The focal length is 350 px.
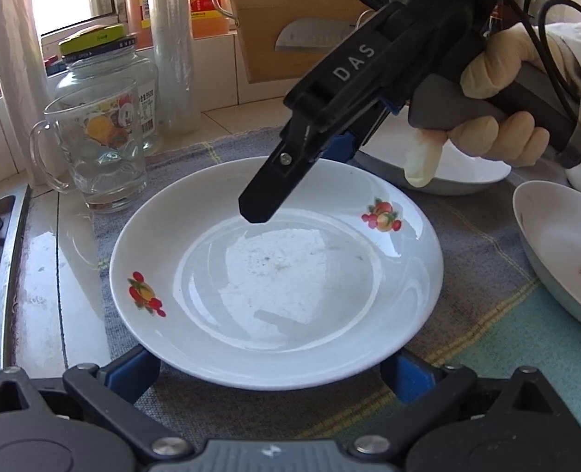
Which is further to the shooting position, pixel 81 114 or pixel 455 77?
pixel 81 114

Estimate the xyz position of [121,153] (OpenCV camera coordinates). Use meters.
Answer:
(-0.132, -0.067, 0.243)

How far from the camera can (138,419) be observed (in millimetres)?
64

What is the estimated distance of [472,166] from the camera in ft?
1.055

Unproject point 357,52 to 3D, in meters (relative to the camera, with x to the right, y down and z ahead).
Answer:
(0.027, -0.073, 0.121)

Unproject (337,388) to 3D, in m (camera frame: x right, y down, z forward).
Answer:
(0.023, 0.070, 0.148)

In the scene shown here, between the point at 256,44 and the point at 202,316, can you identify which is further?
the point at 256,44

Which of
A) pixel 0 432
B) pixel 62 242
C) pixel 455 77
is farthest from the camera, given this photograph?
pixel 62 242

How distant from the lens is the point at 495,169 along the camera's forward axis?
0.950ft

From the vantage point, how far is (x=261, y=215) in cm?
16.5

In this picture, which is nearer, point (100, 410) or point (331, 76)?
point (100, 410)

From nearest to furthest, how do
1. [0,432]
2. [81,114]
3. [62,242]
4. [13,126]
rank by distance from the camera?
1. [0,432]
2. [81,114]
3. [62,242]
4. [13,126]

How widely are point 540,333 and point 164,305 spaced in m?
0.227

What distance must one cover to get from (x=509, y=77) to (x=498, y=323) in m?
0.140

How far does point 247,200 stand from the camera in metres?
0.164

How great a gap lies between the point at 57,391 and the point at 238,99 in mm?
475

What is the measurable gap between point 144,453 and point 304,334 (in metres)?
0.115

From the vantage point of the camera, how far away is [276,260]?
0.671ft

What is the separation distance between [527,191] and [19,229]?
1.491 ft

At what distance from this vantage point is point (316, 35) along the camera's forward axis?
1.284ft

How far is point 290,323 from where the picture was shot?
167 mm

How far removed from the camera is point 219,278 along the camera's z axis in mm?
190

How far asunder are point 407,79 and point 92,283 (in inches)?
8.88
